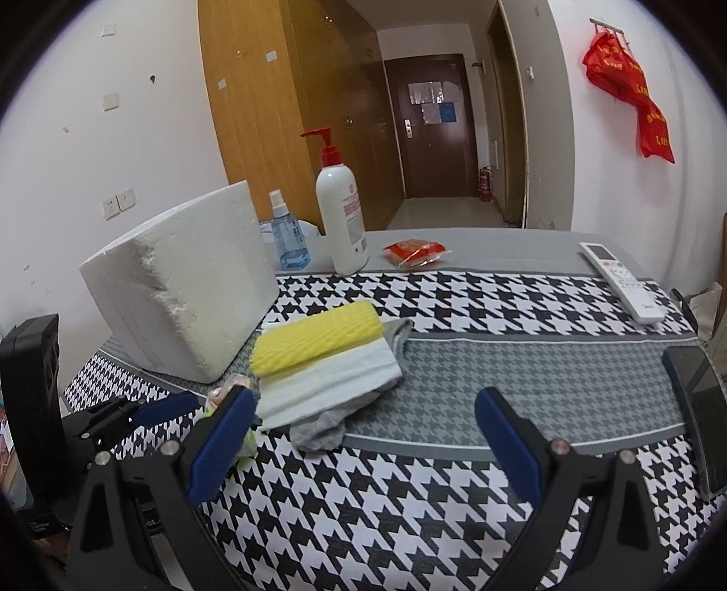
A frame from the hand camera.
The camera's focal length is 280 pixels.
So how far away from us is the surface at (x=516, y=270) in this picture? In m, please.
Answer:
0.321 m
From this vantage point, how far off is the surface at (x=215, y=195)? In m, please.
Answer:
0.235 m
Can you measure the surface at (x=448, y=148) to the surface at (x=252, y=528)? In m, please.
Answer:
3.927 m
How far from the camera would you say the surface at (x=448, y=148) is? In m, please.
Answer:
3.108 m
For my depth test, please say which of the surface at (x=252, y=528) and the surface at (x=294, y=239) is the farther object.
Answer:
the surface at (x=294, y=239)
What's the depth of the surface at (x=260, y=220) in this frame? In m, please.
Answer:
1.580 m
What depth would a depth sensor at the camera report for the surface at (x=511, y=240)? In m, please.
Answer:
0.395 m
